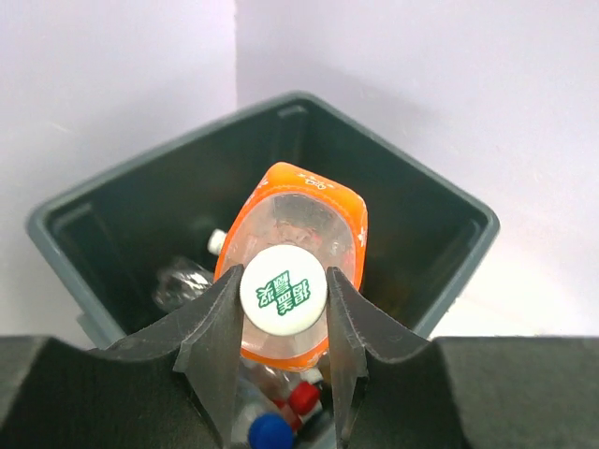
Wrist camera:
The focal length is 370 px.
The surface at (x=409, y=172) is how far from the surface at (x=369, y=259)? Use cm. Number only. 14.3
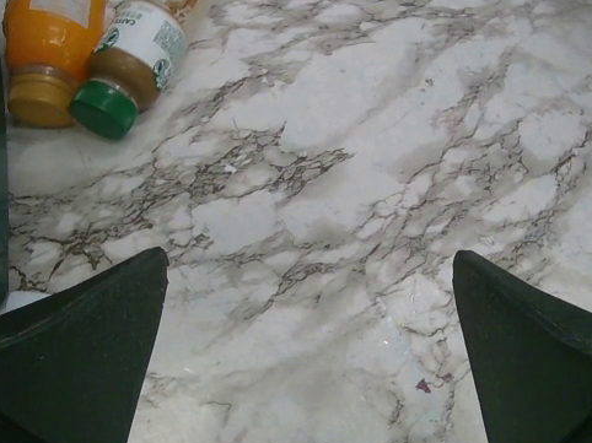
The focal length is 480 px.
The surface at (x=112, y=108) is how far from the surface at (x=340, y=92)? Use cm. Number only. 17.3
